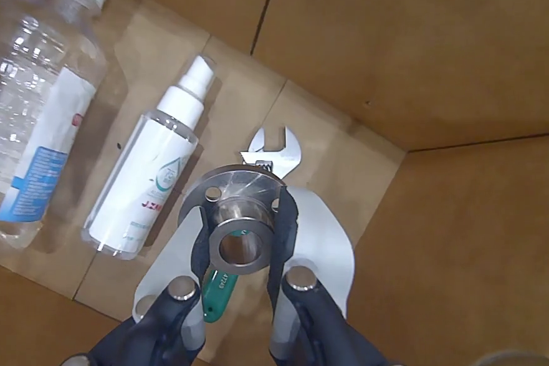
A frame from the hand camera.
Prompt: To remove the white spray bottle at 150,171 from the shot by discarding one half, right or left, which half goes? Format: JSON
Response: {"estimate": "left"}

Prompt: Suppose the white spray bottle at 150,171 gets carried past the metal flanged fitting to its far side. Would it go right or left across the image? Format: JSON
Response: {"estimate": "right"}

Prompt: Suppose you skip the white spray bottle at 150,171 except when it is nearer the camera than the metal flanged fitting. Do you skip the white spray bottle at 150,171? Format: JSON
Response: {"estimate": "yes"}

